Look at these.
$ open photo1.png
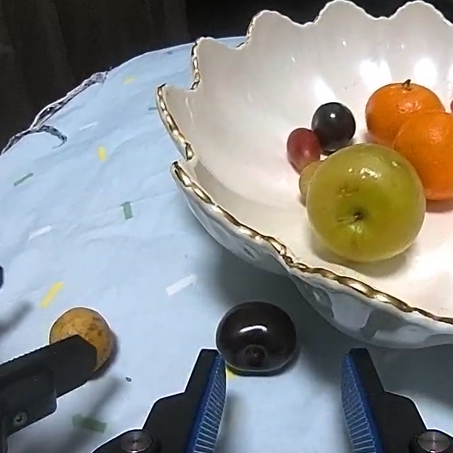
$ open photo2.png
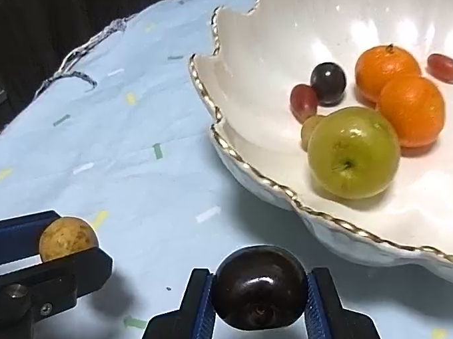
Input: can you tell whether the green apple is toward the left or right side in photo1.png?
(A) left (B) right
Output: B
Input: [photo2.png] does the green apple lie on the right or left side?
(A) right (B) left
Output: A
